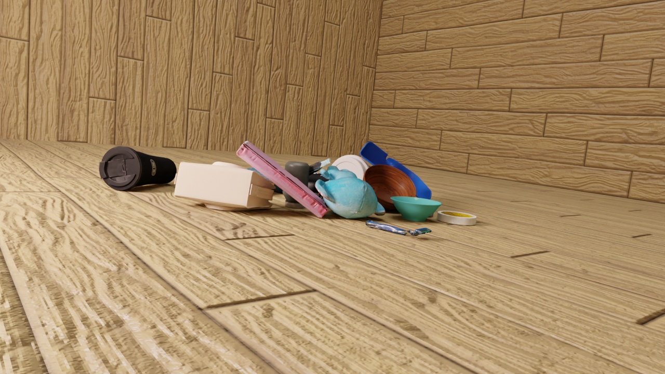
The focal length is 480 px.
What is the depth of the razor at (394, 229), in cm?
95.5
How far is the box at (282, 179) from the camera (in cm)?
105.0
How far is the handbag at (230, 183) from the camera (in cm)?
107.8
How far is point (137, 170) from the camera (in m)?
1.18
